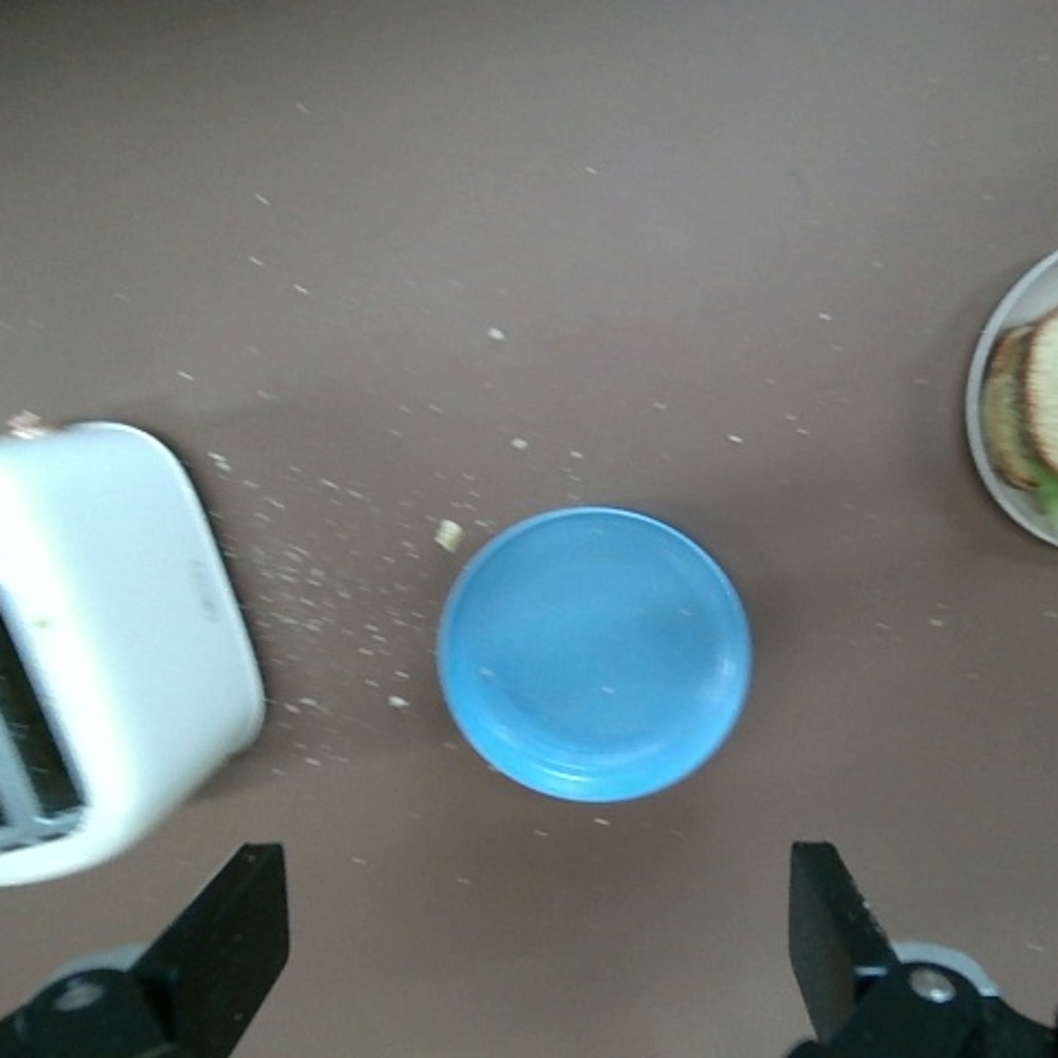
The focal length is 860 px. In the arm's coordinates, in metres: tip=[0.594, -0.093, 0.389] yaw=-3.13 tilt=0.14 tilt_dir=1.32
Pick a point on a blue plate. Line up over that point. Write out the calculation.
Blue plate: at (596, 633)
Going straight down, the gripper lands at: (601, 505)
Offset right in the picture ~ -0.005 m
Offset up in the picture ~ -0.088 m
Picture right, in the arm's axes = (cos(yaw), sin(yaw)) = (cos(-3.13), sin(-3.13)) = (-1.000, -0.012)
Picture up, in the arm's axes = (-sin(yaw), cos(yaw)) = (0.012, -1.000)
Move = offset right * picture right + offset up * picture up = -0.005 * (-1.000, -0.012) + (-0.088) * (0.012, -1.000) = (0.004, 0.088) m
Goal = tip + move = (0.594, -0.093) + (0.004, 0.088) = (0.598, -0.005) m
Distance to move = sqrt(0.004**2 + 0.088**2) = 0.088 m
Lined up to begin with (within 0.02 m)? 0.088 >= 0.02, so no
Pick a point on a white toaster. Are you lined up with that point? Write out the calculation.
White toaster: at (71, 677)
Going straight down, the gripper lands at: (601, 505)
Offset right in the picture ~ -0.251 m
Offset up in the picture ~ -0.054 m
Picture right, in the arm's axes = (cos(yaw), sin(yaw)) = (cos(-3.13), sin(-3.13)) = (-1.000, -0.012)
Picture up, in the arm's axes = (-sin(yaw), cos(yaw)) = (0.012, -1.000)
Move = offset right * picture right + offset up * picture up = -0.251 * (-1.000, -0.012) + (-0.054) * (0.012, -1.000) = (0.250, 0.057) m
Goal = tip + move = (0.594, -0.093) + (0.250, 0.057) = (0.844, -0.036) m
Distance to move = sqrt(0.250**2 + 0.057**2) = 0.256 m
Lined up (within 0.02 m)? 0.256 >= 0.02, so no
